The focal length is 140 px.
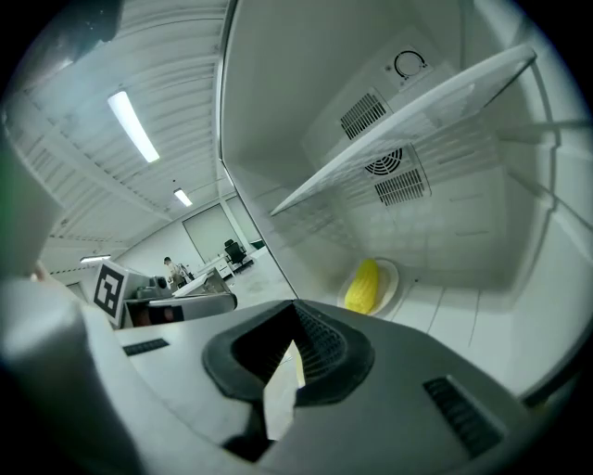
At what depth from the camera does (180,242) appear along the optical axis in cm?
401.1

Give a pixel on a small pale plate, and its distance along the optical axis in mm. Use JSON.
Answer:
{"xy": [394, 276], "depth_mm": 268}

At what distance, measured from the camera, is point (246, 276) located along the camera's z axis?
153.26 inches

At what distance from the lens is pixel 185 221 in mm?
4100

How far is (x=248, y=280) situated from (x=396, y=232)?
11.993ft

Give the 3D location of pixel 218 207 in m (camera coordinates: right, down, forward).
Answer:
(-2.753, -0.966, 4.555)

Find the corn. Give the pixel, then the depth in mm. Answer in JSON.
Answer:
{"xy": [363, 285], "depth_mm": 241}

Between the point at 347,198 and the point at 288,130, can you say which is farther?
the point at 347,198

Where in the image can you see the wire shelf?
(408, 131)

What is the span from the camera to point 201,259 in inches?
167.10

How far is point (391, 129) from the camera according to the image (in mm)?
64

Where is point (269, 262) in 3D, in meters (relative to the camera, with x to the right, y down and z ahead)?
(-0.502, 0.523, 2.593)

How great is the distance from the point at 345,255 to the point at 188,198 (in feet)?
14.61

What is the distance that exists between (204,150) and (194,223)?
2.89 meters

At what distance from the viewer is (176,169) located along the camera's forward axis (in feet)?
7.28

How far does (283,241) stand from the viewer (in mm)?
304

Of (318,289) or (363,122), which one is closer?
(363,122)

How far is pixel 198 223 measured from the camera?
14.097 ft

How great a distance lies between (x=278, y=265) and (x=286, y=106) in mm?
309

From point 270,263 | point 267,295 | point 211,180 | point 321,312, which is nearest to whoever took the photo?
point 321,312
